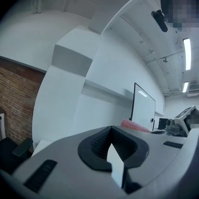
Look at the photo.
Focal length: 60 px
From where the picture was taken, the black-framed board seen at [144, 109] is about 0.901 meters away.
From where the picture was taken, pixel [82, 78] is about 0.597 meters away.
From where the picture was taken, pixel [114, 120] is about 0.950 meters away.
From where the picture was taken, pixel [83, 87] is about 0.784 meters away.
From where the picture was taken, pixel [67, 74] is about 0.537 meters away.
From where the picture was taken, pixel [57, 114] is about 0.487 meters away.
